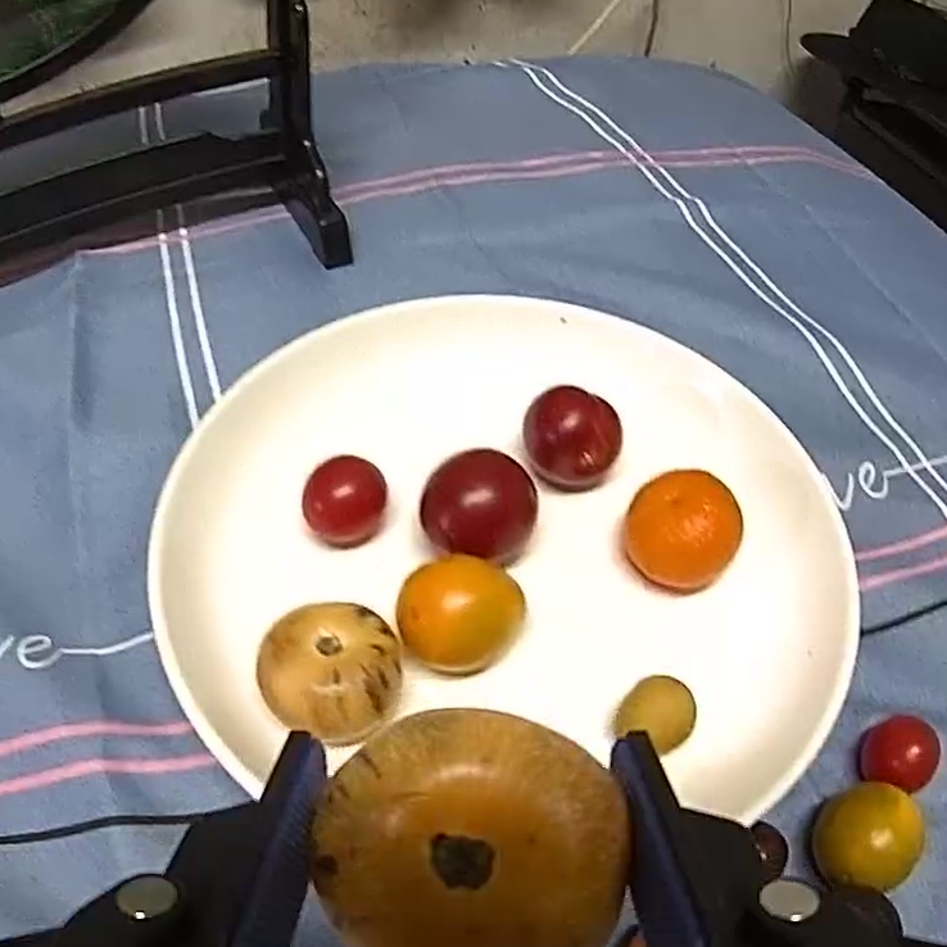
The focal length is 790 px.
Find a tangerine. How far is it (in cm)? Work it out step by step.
Location: (682, 529)
Opposite edges: (683, 470), (683, 592)
Size in the image = 592 − 470 = 122 px
Real size ≈ 4.4 cm
Distance from the camera = focal length × real size / size in the image = 790 × 4.4 / 122 = 28.5 cm
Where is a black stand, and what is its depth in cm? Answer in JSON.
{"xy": [68, 204], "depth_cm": 38.2}
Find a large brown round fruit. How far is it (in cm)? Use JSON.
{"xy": [467, 836], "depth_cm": 9.7}
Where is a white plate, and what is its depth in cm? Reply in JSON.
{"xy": [411, 384], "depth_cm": 33.8}
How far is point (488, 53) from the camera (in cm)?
101.5
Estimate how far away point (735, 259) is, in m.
0.422
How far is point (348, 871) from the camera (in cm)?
9.8
